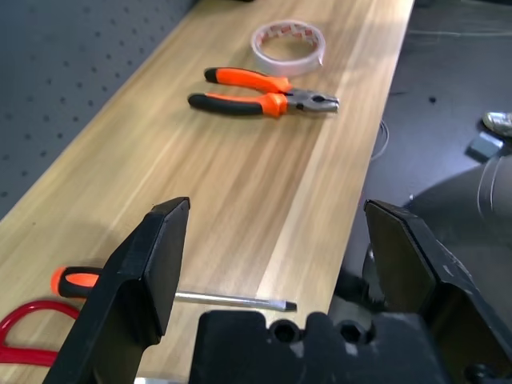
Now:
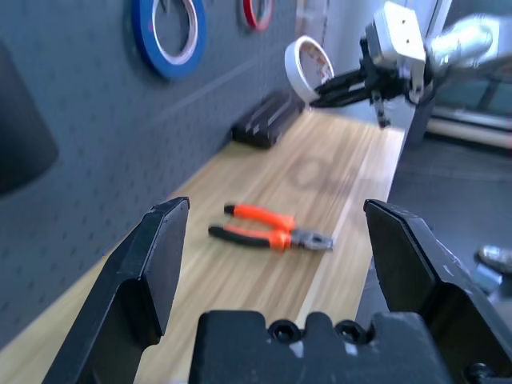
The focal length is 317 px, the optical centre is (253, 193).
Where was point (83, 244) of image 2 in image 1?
[39, 126]
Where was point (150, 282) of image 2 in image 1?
on the gripper
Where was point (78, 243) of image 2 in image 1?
[31, 125]
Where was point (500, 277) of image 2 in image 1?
[501, 142]
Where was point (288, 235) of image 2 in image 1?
[283, 98]
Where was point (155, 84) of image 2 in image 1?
out of view
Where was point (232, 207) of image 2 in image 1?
[214, 73]
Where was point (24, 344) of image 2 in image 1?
[2, 238]
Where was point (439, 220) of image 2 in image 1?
[444, 88]
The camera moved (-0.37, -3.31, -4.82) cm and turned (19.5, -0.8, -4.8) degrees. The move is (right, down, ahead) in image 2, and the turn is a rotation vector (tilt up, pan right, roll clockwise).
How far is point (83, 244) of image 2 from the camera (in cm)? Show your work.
In image 1: (39, 126)
Lens distortion: small
Without the rotation = (39, 126) rotated by (-19.5, 0.8, 4.8) degrees = (52, 218)
Disparity in x = 52 - 83 = -31 px
Pixels from centre = 52 - 253 = -201 px
Depth = (focal length * move right - pixels from centre * move ahead) / disparity = (317 * (-0.37) - (-201) * (-4.82)) / (-31) = (-117.29 - 968.82) / (-31) = -1086.11 / (-31) = 35.0 cm
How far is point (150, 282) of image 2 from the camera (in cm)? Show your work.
In image 1: it moves with the camera, so can't triangulate
Estimated depth: about 8.4 cm
